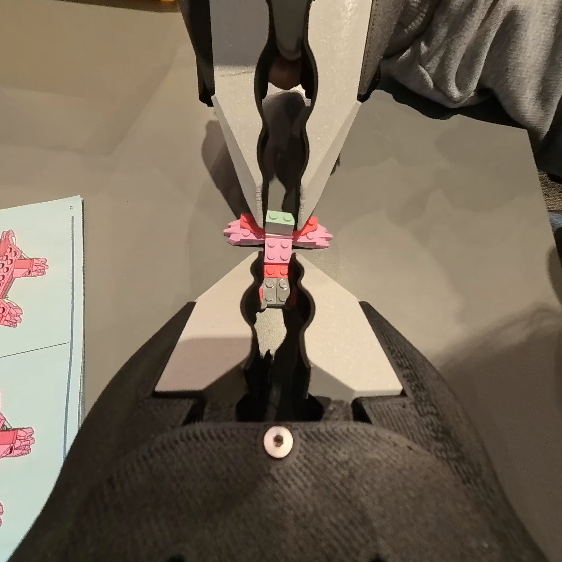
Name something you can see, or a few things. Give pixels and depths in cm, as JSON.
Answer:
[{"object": "green brick", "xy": [279, 219], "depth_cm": 13.5}]

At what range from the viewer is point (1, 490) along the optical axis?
113mm

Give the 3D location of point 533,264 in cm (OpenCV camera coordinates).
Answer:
(17.2, -1.1, 16.1)

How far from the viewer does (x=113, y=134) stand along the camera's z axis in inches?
6.90

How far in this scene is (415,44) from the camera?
0.564ft

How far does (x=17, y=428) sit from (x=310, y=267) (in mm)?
170

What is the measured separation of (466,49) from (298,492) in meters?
0.27

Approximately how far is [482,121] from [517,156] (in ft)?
0.13

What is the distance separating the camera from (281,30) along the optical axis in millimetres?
119

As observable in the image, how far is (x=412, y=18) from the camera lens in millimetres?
161

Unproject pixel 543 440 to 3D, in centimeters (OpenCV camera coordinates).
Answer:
(14.5, 8.8, 13.0)

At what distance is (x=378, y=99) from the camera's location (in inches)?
7.75

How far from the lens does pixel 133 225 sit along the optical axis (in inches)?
6.14

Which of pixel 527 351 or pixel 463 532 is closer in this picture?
pixel 463 532

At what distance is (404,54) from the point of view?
0.18 meters

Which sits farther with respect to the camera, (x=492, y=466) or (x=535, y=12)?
(x=535, y=12)

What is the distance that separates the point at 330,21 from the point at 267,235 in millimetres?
96
